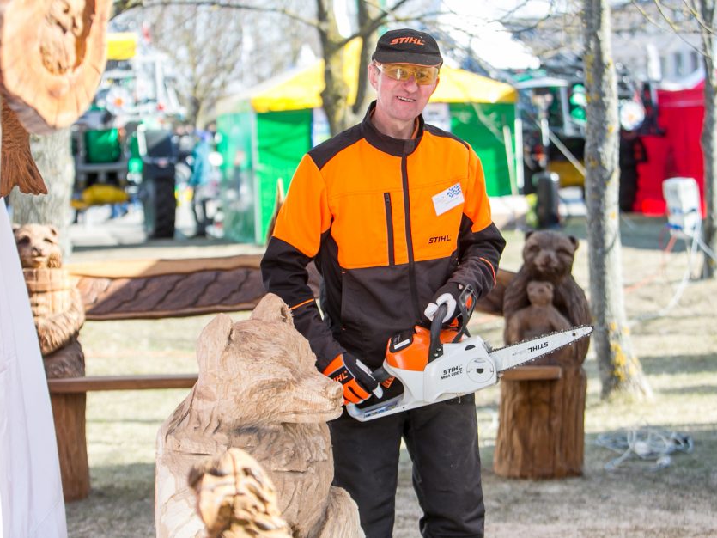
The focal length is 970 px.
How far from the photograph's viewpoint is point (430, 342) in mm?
2610

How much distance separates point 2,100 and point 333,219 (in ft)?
3.05

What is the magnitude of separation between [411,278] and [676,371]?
4.29 metres

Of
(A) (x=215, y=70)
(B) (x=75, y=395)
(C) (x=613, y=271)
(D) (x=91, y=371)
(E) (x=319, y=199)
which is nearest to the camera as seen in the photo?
(E) (x=319, y=199)

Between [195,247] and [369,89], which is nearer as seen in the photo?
[369,89]

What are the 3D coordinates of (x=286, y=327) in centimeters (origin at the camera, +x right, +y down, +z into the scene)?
(-15, 12, 205)

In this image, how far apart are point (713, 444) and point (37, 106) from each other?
4339 millimetres

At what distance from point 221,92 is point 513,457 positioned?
26046mm

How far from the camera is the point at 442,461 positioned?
2826mm

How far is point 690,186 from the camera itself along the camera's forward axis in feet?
31.5

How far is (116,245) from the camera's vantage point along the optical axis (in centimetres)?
1458

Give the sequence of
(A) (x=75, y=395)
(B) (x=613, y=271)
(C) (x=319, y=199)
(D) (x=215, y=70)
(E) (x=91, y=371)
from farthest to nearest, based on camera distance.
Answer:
1. (D) (x=215, y=70)
2. (E) (x=91, y=371)
3. (B) (x=613, y=271)
4. (A) (x=75, y=395)
5. (C) (x=319, y=199)

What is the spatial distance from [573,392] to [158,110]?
1448 cm

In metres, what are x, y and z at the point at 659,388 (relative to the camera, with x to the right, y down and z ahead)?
(1.88, 0.74, 6.08)

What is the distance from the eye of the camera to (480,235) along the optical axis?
9.53 feet

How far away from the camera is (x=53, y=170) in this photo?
289 inches

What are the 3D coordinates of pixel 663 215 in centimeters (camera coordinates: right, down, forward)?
(504, -89, 1616)

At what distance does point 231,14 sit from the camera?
86.5ft

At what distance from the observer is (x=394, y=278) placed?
2.74 m

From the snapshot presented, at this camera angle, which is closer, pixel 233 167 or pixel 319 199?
pixel 319 199

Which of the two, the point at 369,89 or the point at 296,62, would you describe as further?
the point at 296,62

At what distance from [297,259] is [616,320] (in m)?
3.48

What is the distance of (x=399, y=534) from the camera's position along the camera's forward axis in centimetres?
398
